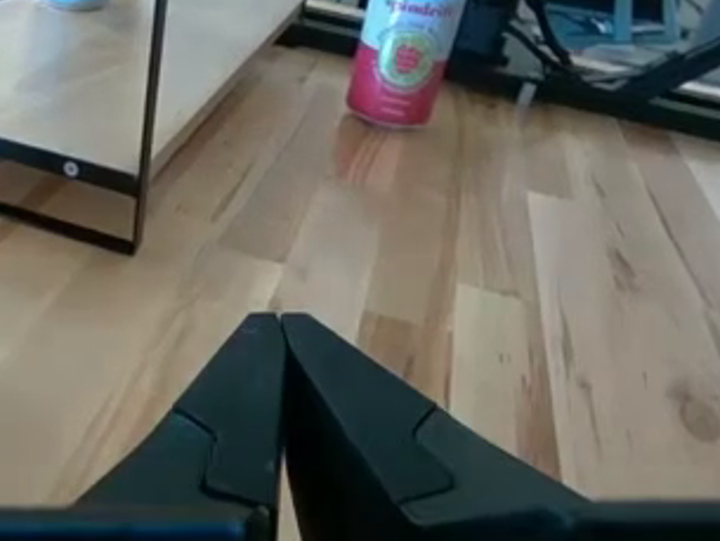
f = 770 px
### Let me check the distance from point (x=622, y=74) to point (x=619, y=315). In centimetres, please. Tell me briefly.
Looks like 37.0 cm.

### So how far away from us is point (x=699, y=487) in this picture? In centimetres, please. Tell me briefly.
It's 34.4 cm away.

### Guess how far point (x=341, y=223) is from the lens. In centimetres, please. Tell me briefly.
It's roughly 45.8 cm from the lens.

